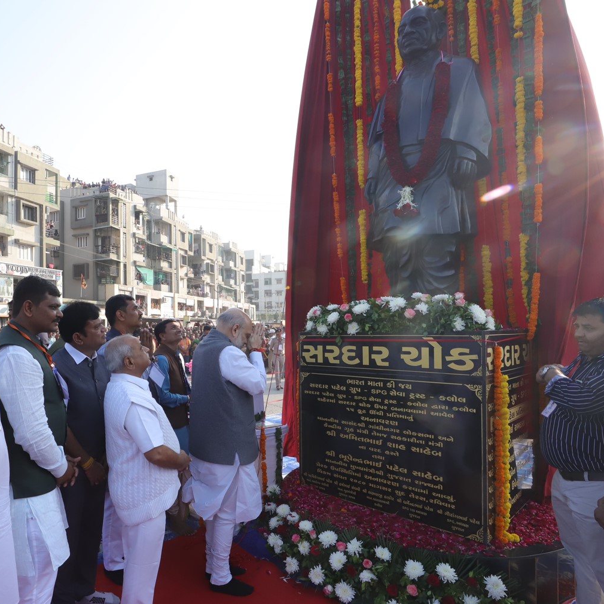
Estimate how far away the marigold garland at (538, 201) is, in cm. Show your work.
Endpoints: (538, 183), (537, 223)
True size: about 35.6 cm
Apparent size = sqrt((538 - 537)^2 + (223 - 183)^2) = 40 px
Focal length: about 440 px
Depth = focal length * true size / apparent size = 440 * 35.6 / 40 = 391.6 cm
